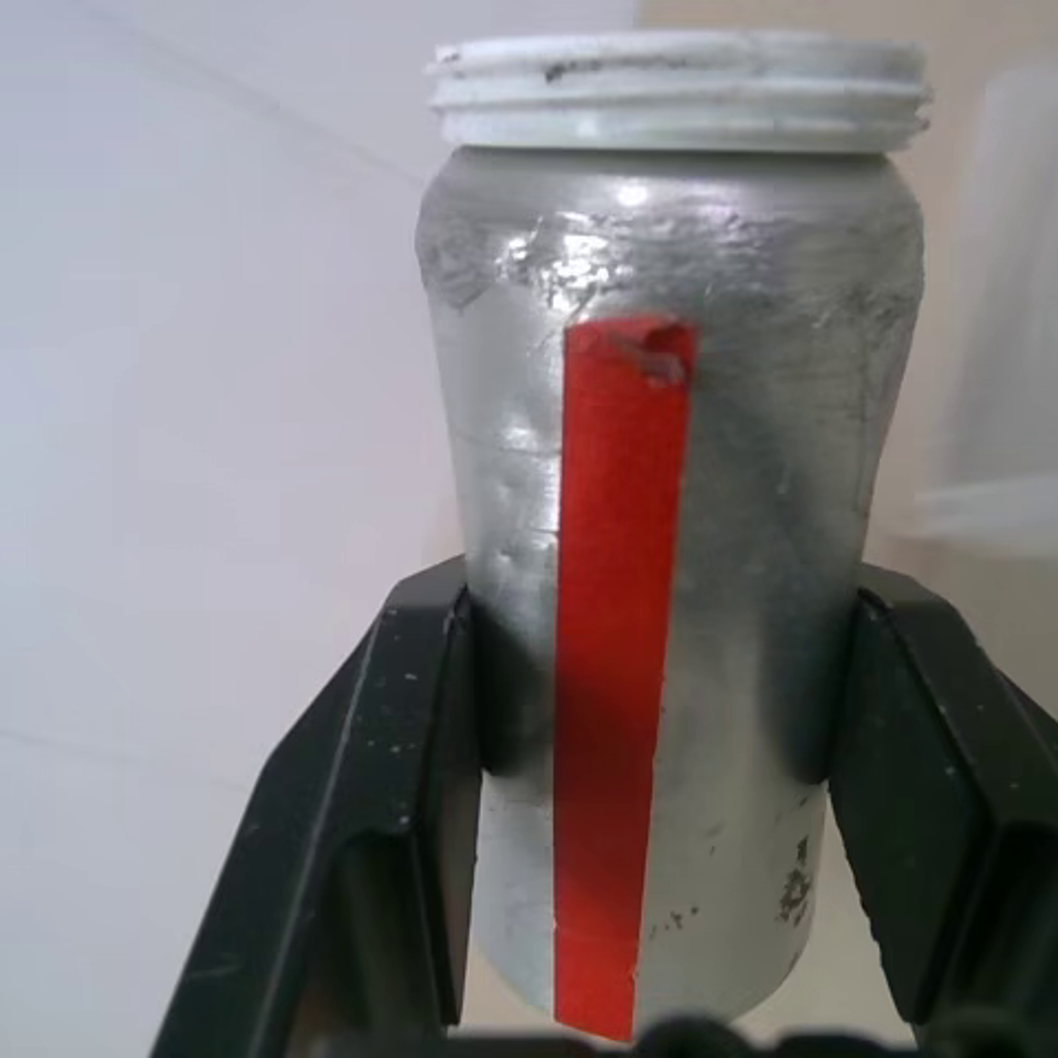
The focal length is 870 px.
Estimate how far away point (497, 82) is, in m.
0.063
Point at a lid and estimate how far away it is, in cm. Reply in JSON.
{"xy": [805, 93], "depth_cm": 5.9}
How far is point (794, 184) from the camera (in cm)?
6.1
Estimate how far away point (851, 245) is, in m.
0.062
